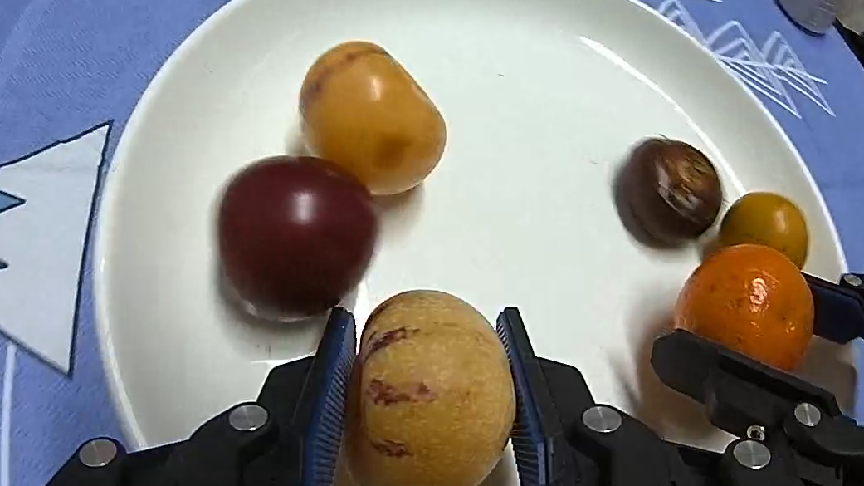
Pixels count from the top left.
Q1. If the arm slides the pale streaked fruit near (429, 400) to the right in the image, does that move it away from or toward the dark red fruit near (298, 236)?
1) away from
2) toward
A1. 1) away from

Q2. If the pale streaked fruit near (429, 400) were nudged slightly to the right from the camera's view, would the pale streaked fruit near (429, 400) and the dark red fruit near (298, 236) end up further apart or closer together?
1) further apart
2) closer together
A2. 1) further apart

